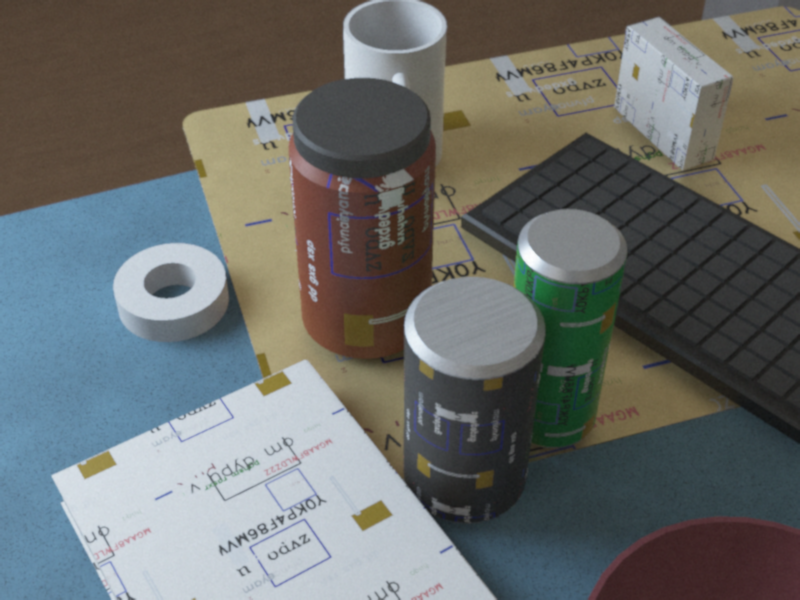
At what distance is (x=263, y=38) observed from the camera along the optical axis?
2.592m

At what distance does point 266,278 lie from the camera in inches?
29.40

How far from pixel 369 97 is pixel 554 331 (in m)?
0.161

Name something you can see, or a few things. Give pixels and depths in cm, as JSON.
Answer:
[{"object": "can", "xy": [574, 315], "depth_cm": 57.2}]

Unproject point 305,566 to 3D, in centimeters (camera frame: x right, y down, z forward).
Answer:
(-4.6, 12.9, 56.8)

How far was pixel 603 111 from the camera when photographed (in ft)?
2.872

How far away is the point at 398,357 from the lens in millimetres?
699

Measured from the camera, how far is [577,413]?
2.061ft

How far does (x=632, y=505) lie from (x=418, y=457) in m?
0.123

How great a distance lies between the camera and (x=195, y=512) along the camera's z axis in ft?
1.935

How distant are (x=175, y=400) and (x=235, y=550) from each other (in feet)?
0.427

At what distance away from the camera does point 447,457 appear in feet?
1.884

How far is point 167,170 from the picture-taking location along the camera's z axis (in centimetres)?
226.1

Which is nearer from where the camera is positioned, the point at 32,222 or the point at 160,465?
the point at 160,465

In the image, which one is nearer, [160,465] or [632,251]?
[160,465]

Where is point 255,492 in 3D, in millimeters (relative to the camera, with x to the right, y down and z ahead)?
(-74, 98, 599)

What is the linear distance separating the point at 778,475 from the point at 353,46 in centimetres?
36.8

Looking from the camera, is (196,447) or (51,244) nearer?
(196,447)
